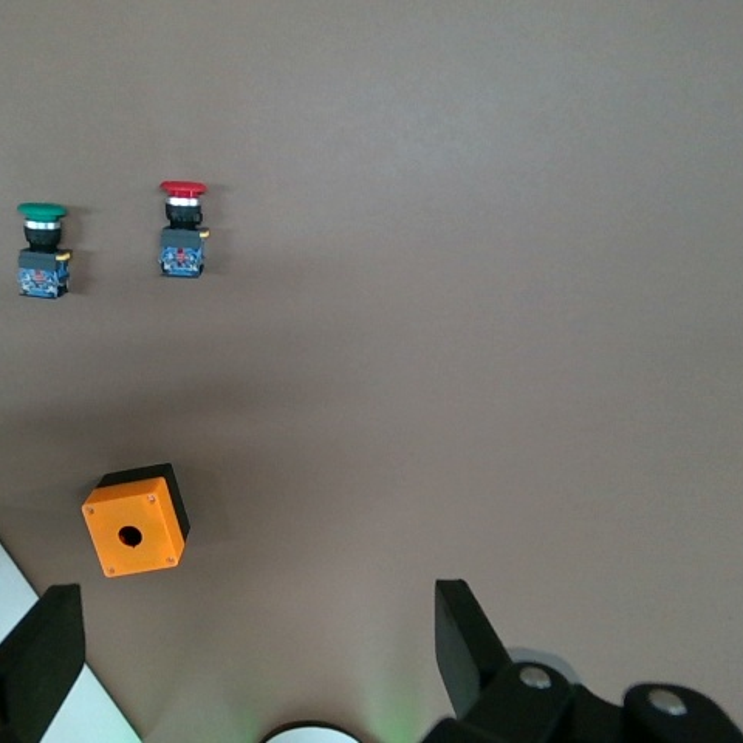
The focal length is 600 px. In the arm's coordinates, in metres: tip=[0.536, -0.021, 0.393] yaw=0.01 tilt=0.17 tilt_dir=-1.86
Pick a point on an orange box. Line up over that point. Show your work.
Orange box: pixel (135, 517)
Spot straight below the gripper: (304, 319)
Error right in the image: about -0.153 m
Error up in the image: about -0.170 m
Image right, in the arm's axes = (cos(yaw), sin(yaw)) = (cos(0.01), sin(0.01)) = (1.000, 0.010)
Image up, in the arm's axes = (-sin(yaw), cos(yaw)) = (-0.010, 1.000)
Move = error right * image right + error up * image up = -0.153 * (1.000, 0.010) + (-0.170) * (-0.010, 1.000) = (-0.151, -0.172) m
New position = tip + move = (0.536, -0.021) + (-0.151, -0.172) = (0.385, -0.193) m
Distance to move = sqrt((-0.151)^2 + (-0.172)^2) = 0.229 m
Already lined up (within 0.02 m)? 0.229 >= 0.02, so no
